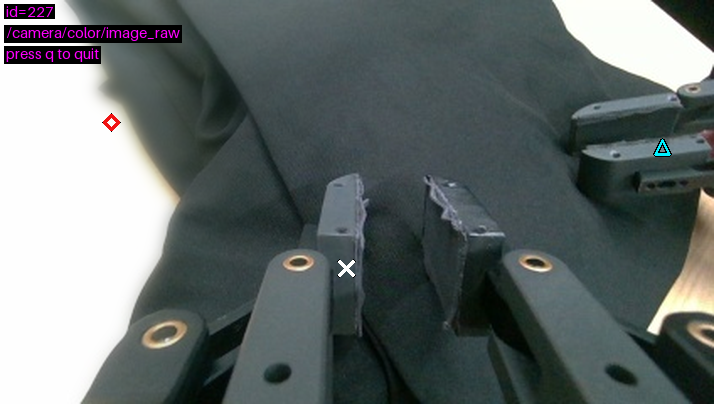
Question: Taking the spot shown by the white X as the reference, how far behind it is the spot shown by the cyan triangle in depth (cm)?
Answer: 6.3

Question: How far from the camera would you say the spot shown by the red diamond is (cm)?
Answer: 13.7

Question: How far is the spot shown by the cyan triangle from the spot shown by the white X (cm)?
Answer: 14.4

